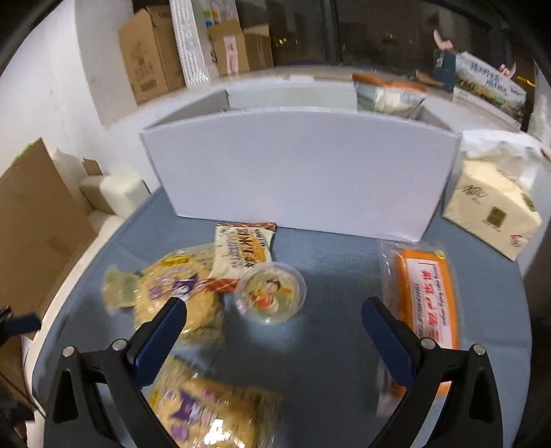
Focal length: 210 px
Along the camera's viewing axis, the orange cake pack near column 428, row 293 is 128 millimeters out.
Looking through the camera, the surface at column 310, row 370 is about 122 millimeters away.
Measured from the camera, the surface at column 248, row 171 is 171 millimeters away.
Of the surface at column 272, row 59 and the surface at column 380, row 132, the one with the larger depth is the surface at column 272, row 59.
